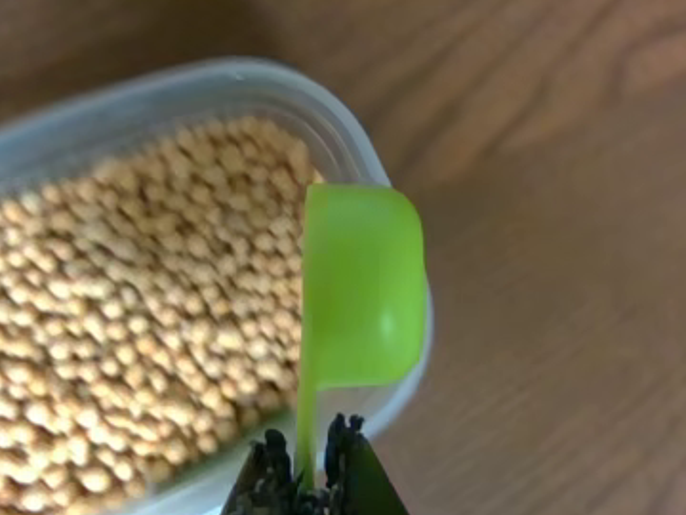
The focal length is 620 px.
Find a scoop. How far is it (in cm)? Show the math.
Pixel: (363, 250)
Opposite edges: (303, 336), (421, 341)
Size in pixels = √((421 - 303)² + (341 - 336)²) = 118 px
Real size ≈ 2.0 cm
Distance = focal length × real size / size in pixels = 620 × 2.0 / 118 = 10.5 cm
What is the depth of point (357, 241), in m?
0.103
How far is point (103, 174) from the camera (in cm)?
18.6
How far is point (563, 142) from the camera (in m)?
0.274
